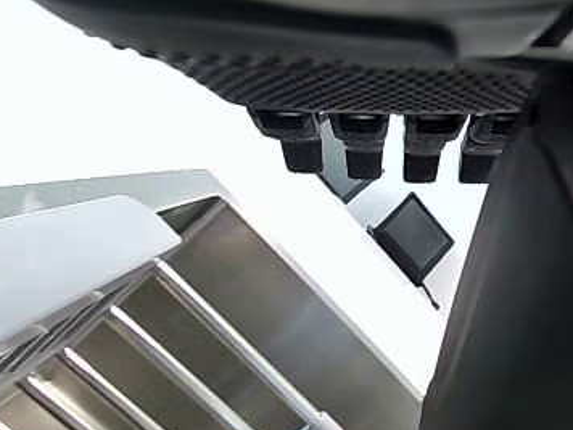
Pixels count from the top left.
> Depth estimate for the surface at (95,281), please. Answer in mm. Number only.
161
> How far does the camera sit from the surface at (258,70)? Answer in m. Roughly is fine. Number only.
0.08
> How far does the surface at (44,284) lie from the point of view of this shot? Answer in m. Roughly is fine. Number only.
0.14
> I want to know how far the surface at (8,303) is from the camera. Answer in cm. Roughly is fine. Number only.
13
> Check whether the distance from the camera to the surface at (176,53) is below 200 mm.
yes
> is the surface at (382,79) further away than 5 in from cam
no
